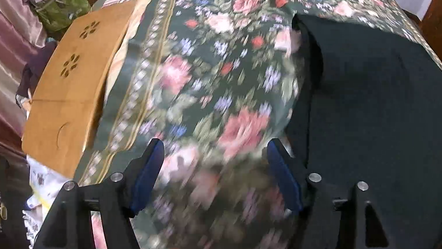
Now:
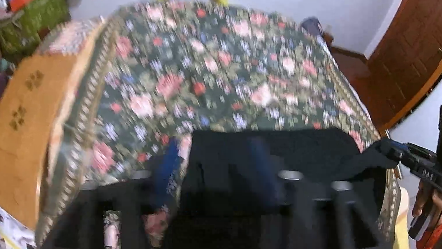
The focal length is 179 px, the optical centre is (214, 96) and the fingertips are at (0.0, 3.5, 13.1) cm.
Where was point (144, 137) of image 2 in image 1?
[226, 50]
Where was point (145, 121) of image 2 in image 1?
[226, 36]
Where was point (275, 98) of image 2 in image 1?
[358, 11]
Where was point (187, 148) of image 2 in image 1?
[284, 41]
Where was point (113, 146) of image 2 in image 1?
[189, 59]
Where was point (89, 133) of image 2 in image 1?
[160, 49]
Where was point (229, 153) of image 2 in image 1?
[341, 33]
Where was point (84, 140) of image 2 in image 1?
[153, 56]
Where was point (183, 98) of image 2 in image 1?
[266, 9]
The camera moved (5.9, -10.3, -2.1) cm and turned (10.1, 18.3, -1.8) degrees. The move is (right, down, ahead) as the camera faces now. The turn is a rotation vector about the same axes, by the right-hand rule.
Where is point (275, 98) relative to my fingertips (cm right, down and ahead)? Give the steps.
Same point in image 1: (358, 11)
Lens distortion: too large to triangulate
Depth by eye ≈ 32.5 cm
Right of the camera ≈ 11.6 cm
Down from the camera ≈ 0.5 cm
From the fingertips = (right, down, depth) − fingertips = (11.6, 0.5, 32.5) − (0.0, 3.5, 13.1) = (11.6, -3.0, 19.4) cm
Is that point where the fingertips would close? no
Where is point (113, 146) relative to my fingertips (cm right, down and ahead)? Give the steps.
Same point in image 1: (189, 59)
Lens distortion: too large to triangulate
Depth by eye ≈ 28.3 cm
Right of the camera ≈ -18.6 cm
Down from the camera ≈ 9.1 cm
From the fingertips = (right, down, depth) − fingertips = (-18.6, 9.1, 28.3) − (0.0, 3.5, 13.1) = (-18.6, 5.6, 15.2) cm
Is that point where the fingertips would close? no
